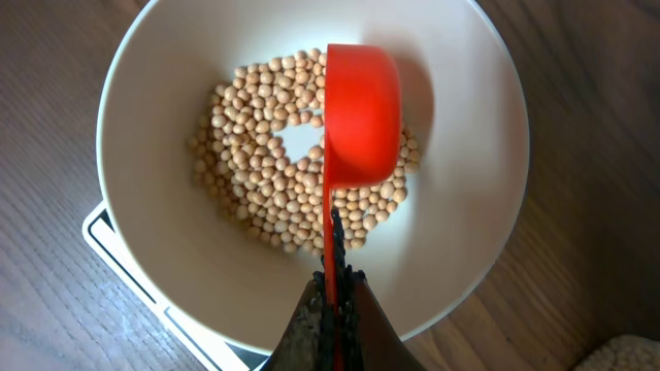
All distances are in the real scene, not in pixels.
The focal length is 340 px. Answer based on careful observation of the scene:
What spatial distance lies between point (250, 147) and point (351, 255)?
0.08 meters

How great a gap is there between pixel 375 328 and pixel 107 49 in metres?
0.25

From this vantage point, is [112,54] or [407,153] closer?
[407,153]

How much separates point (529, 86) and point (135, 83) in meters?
0.24

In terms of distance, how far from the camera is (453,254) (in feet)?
0.49

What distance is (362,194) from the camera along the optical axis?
0.19 metres

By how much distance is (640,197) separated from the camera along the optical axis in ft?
0.78

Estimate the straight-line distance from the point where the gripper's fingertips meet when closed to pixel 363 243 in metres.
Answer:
0.10

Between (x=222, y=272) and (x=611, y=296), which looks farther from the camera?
(x=611, y=296)

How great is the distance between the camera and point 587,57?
0.764ft

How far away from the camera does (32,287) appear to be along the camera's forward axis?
229mm

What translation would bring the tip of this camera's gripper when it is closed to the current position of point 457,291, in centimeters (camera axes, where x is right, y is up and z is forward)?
(5.3, -0.8, 3.9)

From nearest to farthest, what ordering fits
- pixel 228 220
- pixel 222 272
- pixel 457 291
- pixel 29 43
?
1. pixel 457 291
2. pixel 222 272
3. pixel 228 220
4. pixel 29 43

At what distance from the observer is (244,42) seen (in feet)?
0.55

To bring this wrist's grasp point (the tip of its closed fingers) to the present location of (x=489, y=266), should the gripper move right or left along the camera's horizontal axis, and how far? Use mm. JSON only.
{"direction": "right", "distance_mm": 64}

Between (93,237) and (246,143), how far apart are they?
0.412 ft

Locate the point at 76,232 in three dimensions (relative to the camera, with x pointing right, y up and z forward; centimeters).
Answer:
(-17.2, -3.4, 22.9)

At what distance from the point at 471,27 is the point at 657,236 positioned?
0.23m

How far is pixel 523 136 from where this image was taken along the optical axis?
5.07 inches

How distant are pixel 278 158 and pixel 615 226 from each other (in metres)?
0.24

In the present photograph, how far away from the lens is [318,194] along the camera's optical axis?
0.609ft

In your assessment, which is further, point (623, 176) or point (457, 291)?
point (623, 176)

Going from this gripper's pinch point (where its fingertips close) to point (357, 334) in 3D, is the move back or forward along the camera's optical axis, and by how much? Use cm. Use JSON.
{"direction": "back", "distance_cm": 3.2}

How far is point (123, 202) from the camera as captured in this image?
0.433 feet

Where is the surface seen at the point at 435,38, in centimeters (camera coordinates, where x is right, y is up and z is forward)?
(4.8, 6.3, 14.5)

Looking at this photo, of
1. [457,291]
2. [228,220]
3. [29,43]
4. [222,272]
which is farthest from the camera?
[29,43]

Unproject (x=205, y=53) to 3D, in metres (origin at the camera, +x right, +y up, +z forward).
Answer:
(-0.057, 0.062, 0.158)
